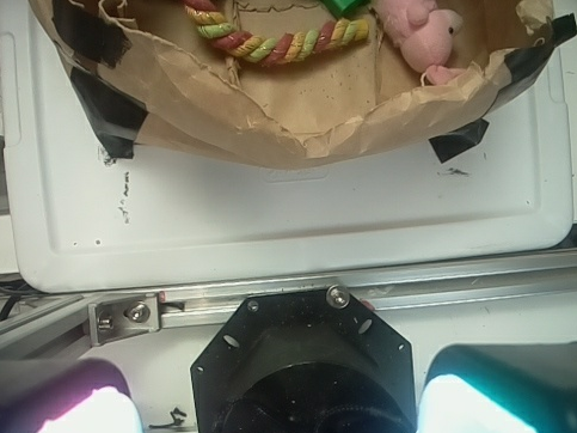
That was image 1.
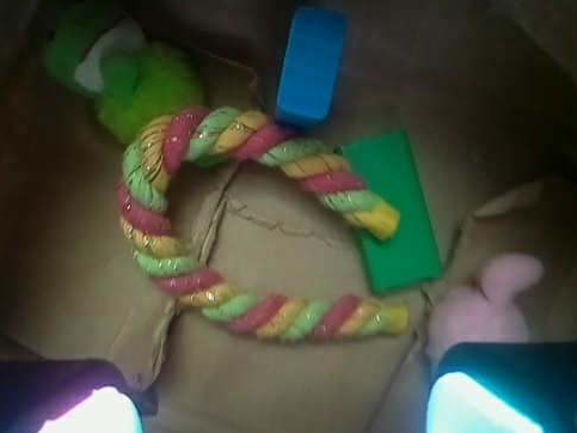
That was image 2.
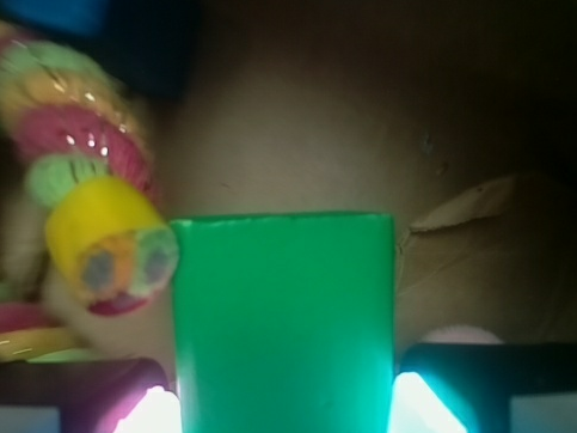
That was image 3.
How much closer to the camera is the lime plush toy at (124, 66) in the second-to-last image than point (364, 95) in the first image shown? 15.8 cm
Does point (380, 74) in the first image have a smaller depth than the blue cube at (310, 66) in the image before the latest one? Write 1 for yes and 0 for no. 0
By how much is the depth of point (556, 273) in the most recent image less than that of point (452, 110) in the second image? 5.0 cm
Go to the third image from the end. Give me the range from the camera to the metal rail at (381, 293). 28.6 cm
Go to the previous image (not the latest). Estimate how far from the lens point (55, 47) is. 13.3 cm
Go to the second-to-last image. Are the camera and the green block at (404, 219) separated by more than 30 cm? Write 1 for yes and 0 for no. 0
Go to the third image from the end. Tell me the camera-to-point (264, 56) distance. 27.3 cm
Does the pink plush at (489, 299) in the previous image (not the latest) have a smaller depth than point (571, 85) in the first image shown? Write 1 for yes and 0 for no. 1
